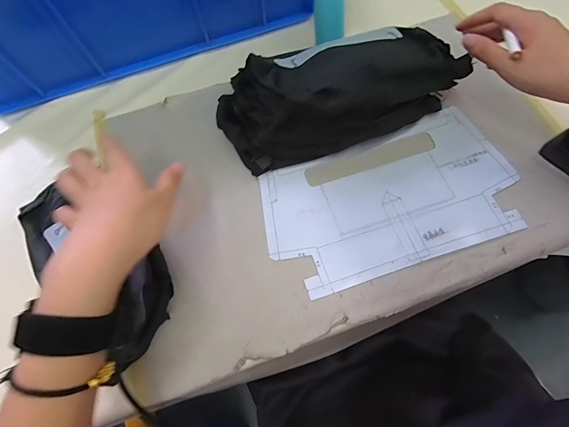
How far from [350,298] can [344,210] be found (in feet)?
0.33

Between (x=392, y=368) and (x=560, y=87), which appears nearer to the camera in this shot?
(x=560, y=87)

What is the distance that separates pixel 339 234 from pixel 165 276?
0.625 feet

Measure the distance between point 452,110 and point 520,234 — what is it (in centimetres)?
17.3

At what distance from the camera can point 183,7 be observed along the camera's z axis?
1.365 ft

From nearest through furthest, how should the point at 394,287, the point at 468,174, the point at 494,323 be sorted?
the point at 394,287 < the point at 468,174 < the point at 494,323

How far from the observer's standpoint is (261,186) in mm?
389

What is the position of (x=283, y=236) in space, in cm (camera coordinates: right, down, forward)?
(-0.1, 2.6, 36.1)

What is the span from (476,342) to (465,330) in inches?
0.86

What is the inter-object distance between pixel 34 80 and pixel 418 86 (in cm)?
50.1

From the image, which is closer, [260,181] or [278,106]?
[278,106]

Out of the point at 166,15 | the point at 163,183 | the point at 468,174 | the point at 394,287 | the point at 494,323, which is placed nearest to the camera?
the point at 163,183

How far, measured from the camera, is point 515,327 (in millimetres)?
1069

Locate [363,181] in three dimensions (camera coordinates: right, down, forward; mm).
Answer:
(94, -38, 382)

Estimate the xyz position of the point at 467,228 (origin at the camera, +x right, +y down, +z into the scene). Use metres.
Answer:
(0.204, 0.016, 0.354)

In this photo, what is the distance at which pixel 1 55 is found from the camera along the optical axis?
15.58 inches

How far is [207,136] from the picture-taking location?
429 mm

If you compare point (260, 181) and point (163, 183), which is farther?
point (260, 181)

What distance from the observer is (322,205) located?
371mm

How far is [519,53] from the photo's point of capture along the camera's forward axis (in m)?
0.31

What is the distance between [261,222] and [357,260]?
118mm

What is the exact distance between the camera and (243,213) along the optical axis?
0.38m

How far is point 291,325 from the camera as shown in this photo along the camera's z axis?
0.33m
